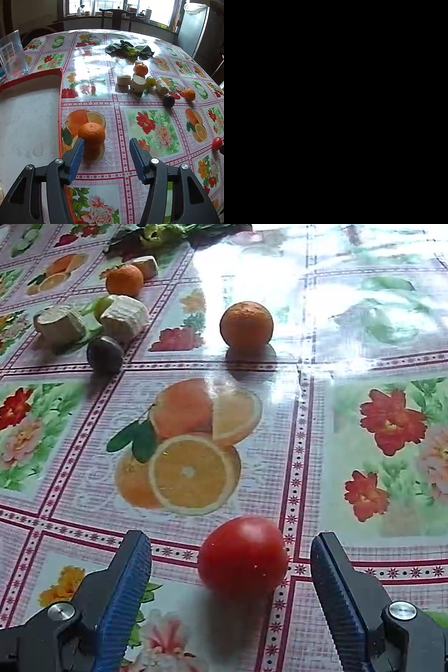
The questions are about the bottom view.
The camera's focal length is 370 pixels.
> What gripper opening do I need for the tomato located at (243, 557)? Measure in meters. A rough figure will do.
About 0.03m.
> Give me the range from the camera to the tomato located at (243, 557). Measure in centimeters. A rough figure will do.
About 12cm.
